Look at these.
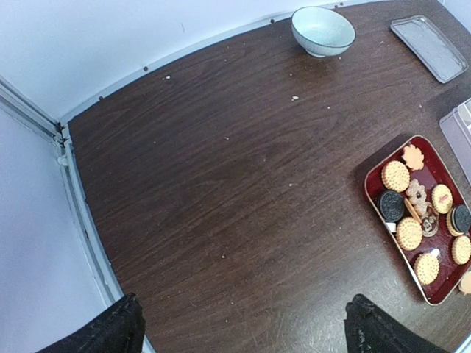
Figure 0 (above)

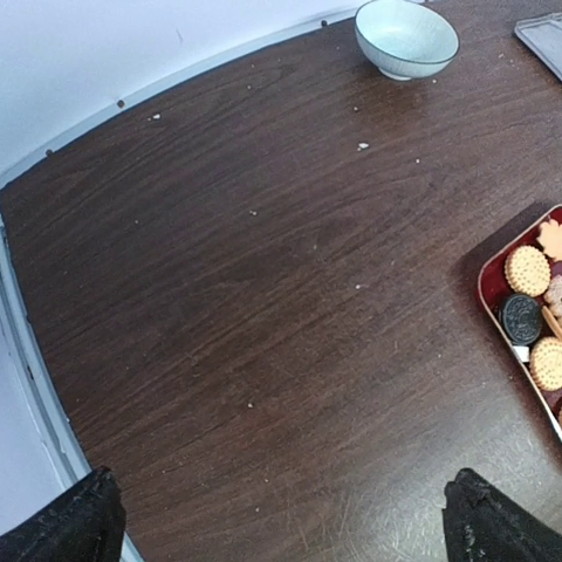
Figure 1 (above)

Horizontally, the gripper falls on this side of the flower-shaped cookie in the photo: left
